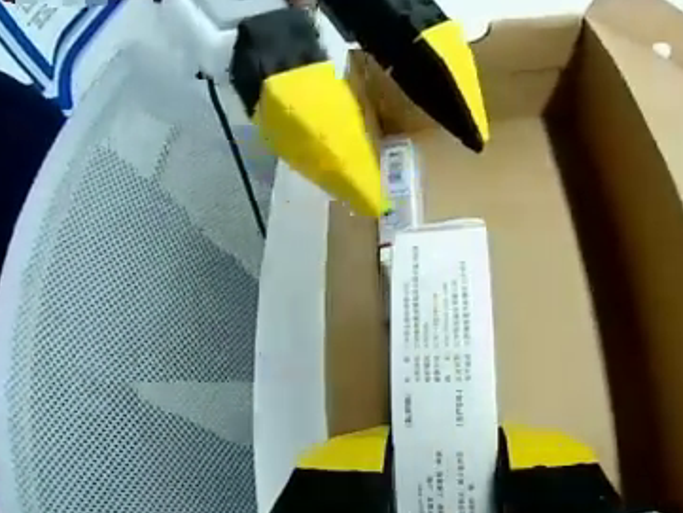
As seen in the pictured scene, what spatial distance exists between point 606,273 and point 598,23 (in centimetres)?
16.1

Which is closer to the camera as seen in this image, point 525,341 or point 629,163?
point 629,163

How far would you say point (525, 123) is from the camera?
0.262m

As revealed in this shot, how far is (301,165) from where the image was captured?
10.8 cm

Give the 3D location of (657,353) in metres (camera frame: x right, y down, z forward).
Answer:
(0.149, 0.049, 0.144)

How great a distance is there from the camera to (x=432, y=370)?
101mm

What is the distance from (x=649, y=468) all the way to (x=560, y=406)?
0.065 m

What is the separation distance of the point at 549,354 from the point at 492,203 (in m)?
0.106

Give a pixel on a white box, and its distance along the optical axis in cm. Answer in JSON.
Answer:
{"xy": [445, 413], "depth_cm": 9.5}

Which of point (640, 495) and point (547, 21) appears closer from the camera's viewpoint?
point (640, 495)

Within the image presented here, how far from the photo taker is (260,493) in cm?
22.8

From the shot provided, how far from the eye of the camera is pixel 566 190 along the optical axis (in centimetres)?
22.9

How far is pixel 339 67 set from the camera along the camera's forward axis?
0.368 m

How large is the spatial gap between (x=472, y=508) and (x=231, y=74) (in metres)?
0.133

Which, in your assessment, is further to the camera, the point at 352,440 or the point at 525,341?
the point at 525,341

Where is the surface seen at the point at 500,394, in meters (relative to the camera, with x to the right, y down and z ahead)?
(0.085, 0.077, 0.198)

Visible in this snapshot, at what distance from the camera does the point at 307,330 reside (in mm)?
261

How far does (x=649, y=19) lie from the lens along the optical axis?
16.7cm
